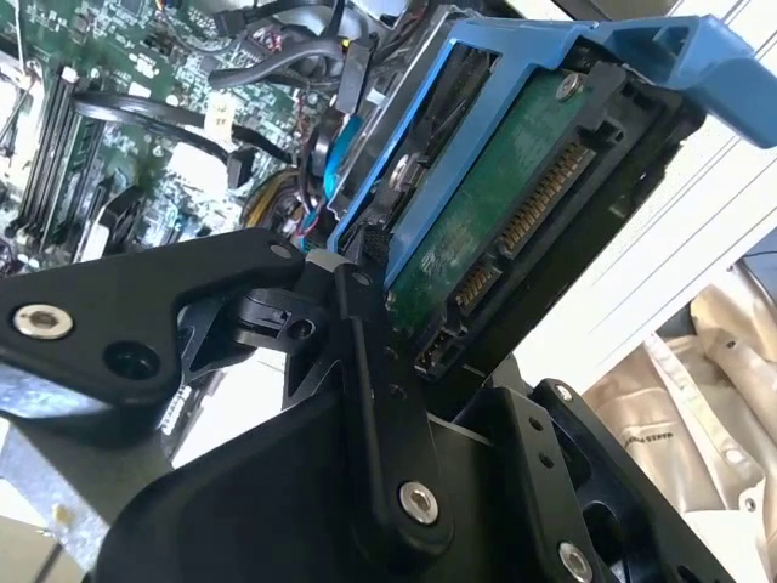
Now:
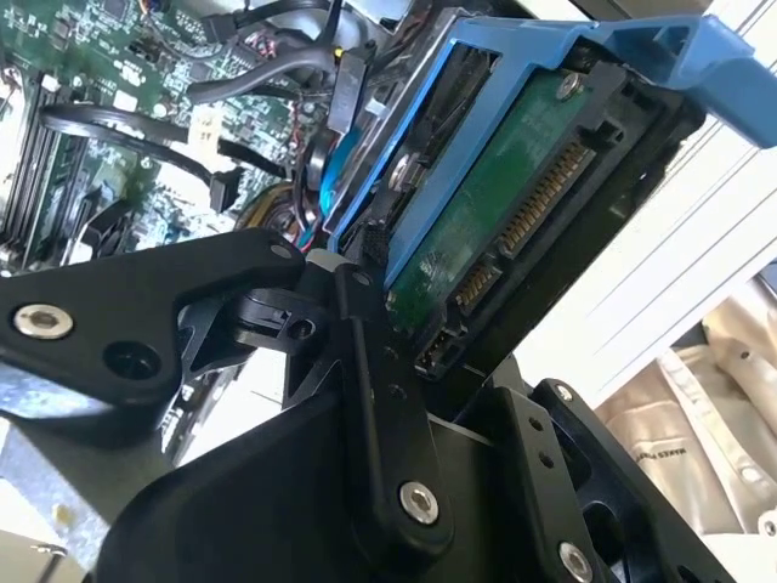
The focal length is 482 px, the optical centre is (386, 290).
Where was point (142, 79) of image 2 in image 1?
[156, 71]
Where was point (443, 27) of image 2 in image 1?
[438, 22]
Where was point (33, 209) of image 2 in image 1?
[50, 195]
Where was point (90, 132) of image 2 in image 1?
[116, 117]
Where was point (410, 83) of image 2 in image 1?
[408, 74]
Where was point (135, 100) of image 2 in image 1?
[148, 91]
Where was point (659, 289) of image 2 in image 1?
[645, 275]
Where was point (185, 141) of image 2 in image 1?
[201, 126]
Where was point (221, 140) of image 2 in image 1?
[234, 125]
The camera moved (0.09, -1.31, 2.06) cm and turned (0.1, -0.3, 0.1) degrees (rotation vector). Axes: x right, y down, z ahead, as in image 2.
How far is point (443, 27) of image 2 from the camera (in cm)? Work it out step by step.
Match in image 1: (438, 22)
Lens distortion: small
Corrected for the turn = (438, 22) rotated by (-0.1, 0.3, -0.1) degrees = (440, 23)
Disparity in y = 23 − 27 = -4 px, too small to triangulate
Depth ≈ 19.3 cm
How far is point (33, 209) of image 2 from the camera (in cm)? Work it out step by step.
Match in image 1: (50, 195)
Lens distortion: small
Corrected for the turn = (50, 195) rotated by (-0.1, 0.3, -0.1) degrees = (54, 197)
Disparity in x = 54 − 33 = 21 px
Pixels from centre = 54 − 386 = -332 px
Depth = (focal length × move right − pixels from centre × move ahead) / disparity = (482 × 0.09 − (-332) × 2.06) / 21 = (43.38 − (-683.92)) / 21 = 727.3 / 21 = 34.6 cm
